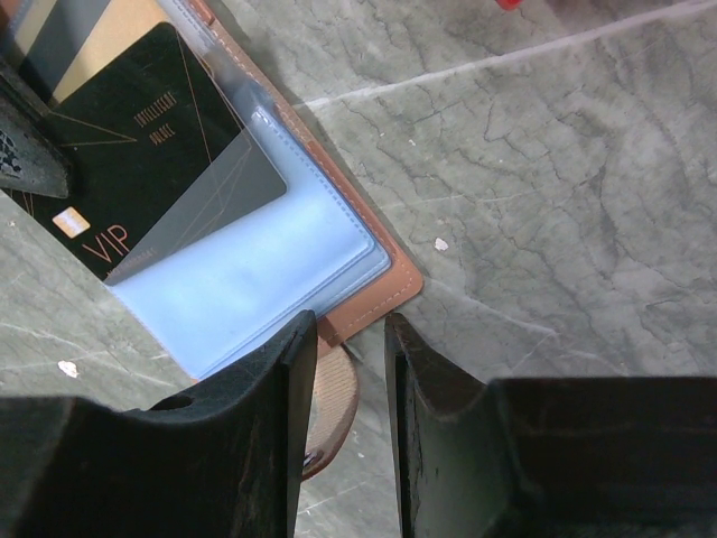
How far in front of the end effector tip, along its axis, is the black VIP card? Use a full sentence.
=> Ignoring sideways offset, the black VIP card is ahead of the fingertips along the gripper's pointing direction by 2.8 cm.
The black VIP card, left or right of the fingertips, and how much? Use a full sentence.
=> The lateral offset of the black VIP card from the gripper fingertips is 5.8 cm to the left.
